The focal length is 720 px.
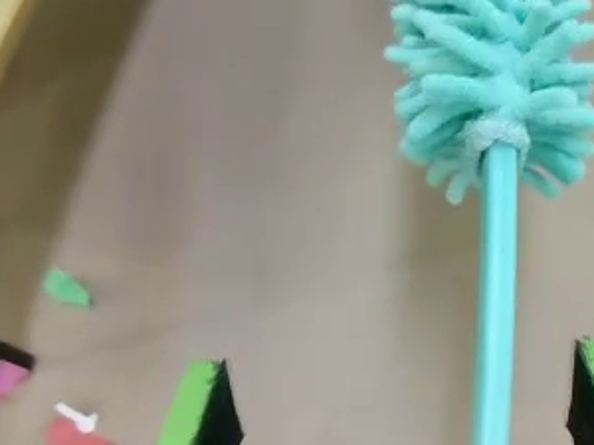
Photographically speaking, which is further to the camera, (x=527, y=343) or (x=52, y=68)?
(x=52, y=68)

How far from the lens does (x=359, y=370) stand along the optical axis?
44.4 centimetres

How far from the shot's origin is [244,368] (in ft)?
1.481

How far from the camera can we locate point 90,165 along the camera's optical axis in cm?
51.1

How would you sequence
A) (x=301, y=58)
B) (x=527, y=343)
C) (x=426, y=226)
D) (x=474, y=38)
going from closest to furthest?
(x=474, y=38), (x=527, y=343), (x=426, y=226), (x=301, y=58)

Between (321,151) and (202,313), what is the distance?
0.454 feet

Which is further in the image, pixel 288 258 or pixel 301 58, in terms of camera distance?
pixel 301 58

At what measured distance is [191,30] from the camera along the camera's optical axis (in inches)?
21.33

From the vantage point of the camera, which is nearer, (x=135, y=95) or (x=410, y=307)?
(x=410, y=307)

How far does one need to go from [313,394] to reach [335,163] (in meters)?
0.158

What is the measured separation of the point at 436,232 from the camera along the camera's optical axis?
0.470 metres

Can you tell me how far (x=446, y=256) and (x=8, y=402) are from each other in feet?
1.024

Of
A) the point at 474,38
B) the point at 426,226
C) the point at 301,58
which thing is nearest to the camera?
the point at 474,38

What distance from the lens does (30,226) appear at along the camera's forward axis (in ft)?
1.639

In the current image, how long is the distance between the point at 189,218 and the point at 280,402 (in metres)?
0.140

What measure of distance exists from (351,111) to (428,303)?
5.84 inches

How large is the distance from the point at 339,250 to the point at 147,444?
0.585 ft

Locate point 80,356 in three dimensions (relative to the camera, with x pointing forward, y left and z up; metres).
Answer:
(0.463, 0.146, -0.091)

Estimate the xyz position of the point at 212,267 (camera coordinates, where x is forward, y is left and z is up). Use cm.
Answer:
(47.6, 5.6, -3.1)

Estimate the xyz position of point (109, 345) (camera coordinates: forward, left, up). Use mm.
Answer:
(464, 125, -82)

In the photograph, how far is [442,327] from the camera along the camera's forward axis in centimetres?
44.8

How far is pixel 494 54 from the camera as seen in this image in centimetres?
21.6

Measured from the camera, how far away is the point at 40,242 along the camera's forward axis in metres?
0.495
